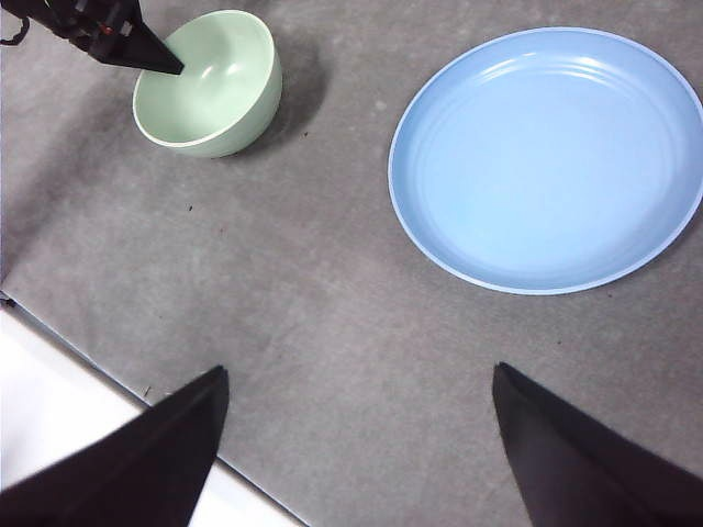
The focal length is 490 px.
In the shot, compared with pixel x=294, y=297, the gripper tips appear lower.
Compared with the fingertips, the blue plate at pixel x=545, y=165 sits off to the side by 12.9 cm right.
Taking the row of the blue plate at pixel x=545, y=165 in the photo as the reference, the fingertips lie below it.
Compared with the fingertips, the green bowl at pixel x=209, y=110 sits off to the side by 14.0 cm left.
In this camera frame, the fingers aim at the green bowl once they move up.
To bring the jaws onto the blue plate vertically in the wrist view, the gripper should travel 1.0 cm up.
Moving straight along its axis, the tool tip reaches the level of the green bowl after 37.6 cm.
